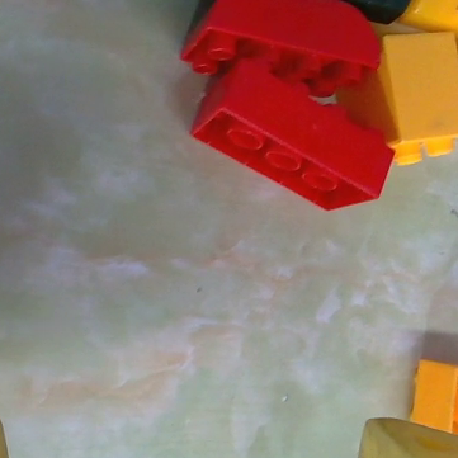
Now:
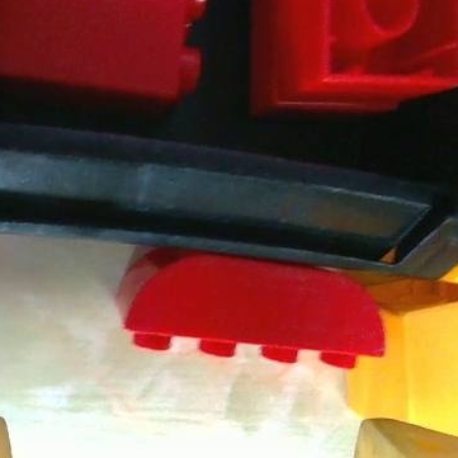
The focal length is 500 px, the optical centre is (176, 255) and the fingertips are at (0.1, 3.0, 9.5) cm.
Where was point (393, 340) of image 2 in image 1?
[383, 56]
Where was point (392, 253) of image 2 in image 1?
out of view
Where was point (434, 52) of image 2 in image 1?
out of view
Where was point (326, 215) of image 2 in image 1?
out of view
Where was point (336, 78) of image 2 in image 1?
out of view
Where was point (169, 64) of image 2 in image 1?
out of view
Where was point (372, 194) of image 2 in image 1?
out of view
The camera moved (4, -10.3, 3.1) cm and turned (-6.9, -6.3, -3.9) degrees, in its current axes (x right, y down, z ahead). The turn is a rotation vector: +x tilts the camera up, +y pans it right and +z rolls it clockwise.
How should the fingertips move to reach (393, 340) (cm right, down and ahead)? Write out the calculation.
Same point in image 1: (383, 56)
Lens distortion: small
Corrected for the turn = (383, 56) rotated by (6.9, 6.3, 3.9) degrees = (483, -13)
Disparity in y = -13 − 340 = -353 px
Pixels from centre = -13 − 255 = -268 px
Depth = (focal length × move down − pixels from centre × move ahead) ÷ disparity = (500 × (-10.3) − (-268) × 3.1) ÷ (-353) = (-5150 − (-830.8)) ÷ (-353) = -4319.2 ÷ (-353) = 12.2 cm
Right of the camera = (x − centre x) × depth ÷ focal length = (393 − 176) × 12.2 ÷ 500 = 5.3 cm
Down from the camera = (y − centre y) × depth ÷ focal length = (340 − 255) × 12.2 ÷ 500 = 2.1 cm
Offset = (right, down, depth) − fingertips = (5.3, 2.1, 12.2) − (0.1, 3.0, 9.5) = (5.2, -0.9, 2.7) cm
Between the fingers? no
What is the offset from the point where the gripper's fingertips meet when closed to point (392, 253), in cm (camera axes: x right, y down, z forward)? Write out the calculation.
Same point in image 1: out of view, so can't triangulate
Estimated depth ≈ 11.3 cm
Right of the camera = (x − centre x) × depth ÷ focal length = (392 − 176) × 11.3 ÷ 500 = 4.9 cm
Down from the camera = (y − centre y) × depth ÷ focal length = (253 − 255) × 11.3 ÷ 500 = 0.0 cm
Offset = (right, down, depth) − fingertips = (4.9, 0.0, 11.3) − (0.1, 3.0, 9.5) = (4.8, -3.0, 1.8) cm
Between the fingers? no
